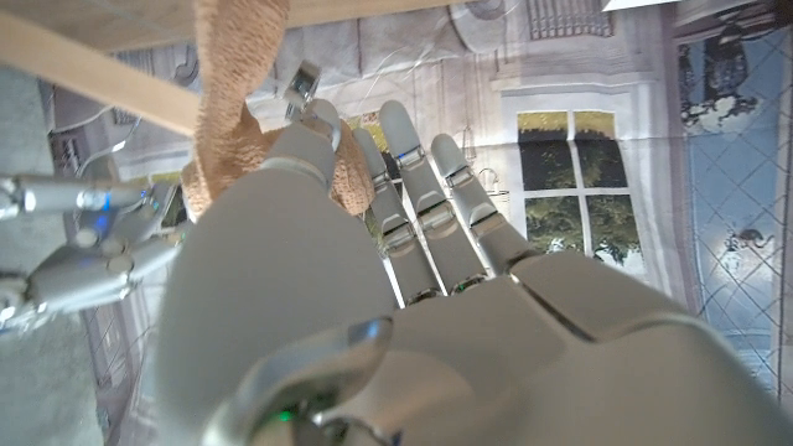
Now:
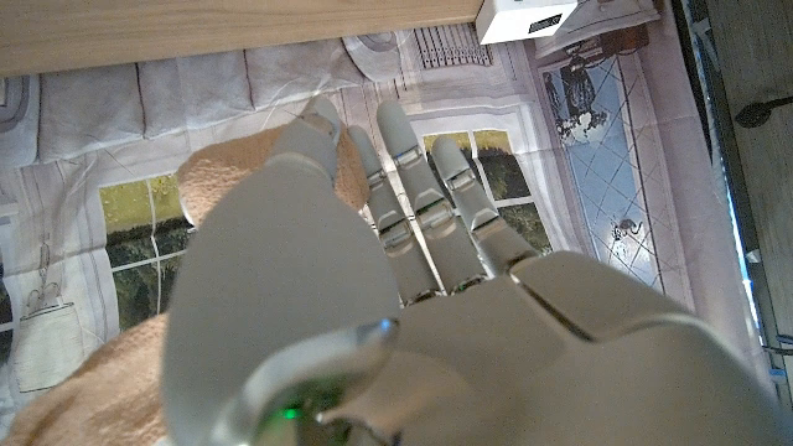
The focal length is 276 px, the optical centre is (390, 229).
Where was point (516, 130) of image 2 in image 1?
[625, 113]
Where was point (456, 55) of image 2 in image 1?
[571, 23]
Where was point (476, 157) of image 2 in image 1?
[571, 140]
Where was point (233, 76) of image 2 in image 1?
[347, 44]
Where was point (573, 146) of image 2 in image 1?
[698, 136]
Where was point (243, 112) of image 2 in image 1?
[352, 78]
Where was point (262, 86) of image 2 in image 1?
[370, 54]
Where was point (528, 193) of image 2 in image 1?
[625, 184]
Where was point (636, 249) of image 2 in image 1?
[755, 265]
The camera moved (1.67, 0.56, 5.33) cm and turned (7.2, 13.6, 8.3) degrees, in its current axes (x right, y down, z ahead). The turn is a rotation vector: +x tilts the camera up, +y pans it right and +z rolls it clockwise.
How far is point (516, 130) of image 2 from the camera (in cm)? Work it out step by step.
Same point in image 1: (625, 113)
Lens distortion: small, but non-square pixels can throw off triangulation
Depth ≈ 49.5 cm
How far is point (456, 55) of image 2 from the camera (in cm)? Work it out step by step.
Same point in image 1: (571, 23)
Lens distortion: small, but non-square pixels can throw off triangulation
Depth ≈ 49.9 cm
